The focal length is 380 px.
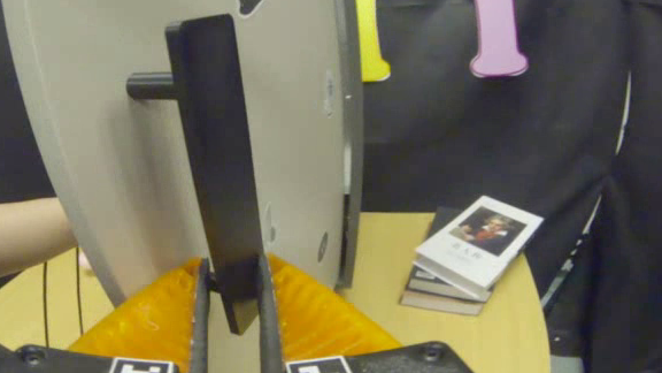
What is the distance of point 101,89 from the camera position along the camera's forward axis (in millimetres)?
90

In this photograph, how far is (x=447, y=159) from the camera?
926 mm

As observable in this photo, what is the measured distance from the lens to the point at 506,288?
67.8 cm

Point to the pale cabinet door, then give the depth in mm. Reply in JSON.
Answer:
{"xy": [135, 16], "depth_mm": 97}

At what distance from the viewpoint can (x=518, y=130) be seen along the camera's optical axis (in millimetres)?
876

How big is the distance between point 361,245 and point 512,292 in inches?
14.38

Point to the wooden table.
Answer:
(512,350)

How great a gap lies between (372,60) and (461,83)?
0.753 feet

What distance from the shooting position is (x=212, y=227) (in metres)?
0.11

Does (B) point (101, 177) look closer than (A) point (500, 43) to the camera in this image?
Yes

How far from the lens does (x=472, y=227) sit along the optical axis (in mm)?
686

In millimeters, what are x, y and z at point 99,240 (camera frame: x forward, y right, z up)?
(100, -71, -23)

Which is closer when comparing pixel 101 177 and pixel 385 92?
pixel 101 177

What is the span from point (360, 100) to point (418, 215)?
52.6cm

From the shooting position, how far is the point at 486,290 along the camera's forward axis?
1.967 feet

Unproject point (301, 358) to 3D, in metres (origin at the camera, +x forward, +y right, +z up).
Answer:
(0.087, -0.004, -0.051)

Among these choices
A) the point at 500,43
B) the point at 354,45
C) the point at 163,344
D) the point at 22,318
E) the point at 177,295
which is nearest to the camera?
the point at 163,344

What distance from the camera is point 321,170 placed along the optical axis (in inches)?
14.48

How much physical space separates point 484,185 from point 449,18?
490 mm
